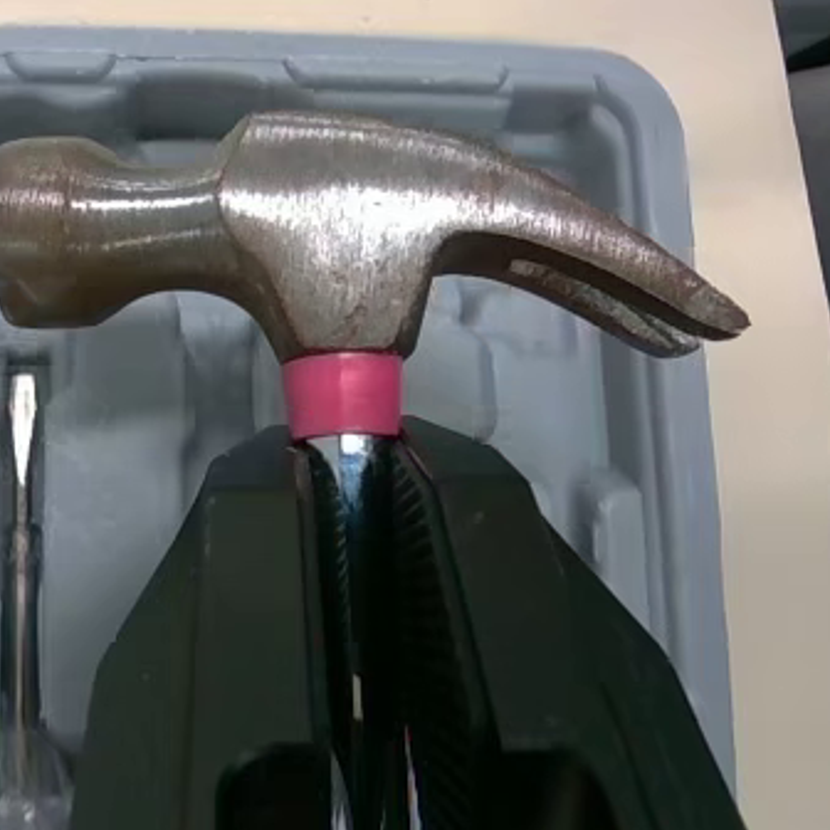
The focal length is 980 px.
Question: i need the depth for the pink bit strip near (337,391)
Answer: About 9.4cm.

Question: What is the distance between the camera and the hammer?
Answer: About 9.5cm.

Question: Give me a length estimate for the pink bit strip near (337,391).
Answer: About 1.1cm.

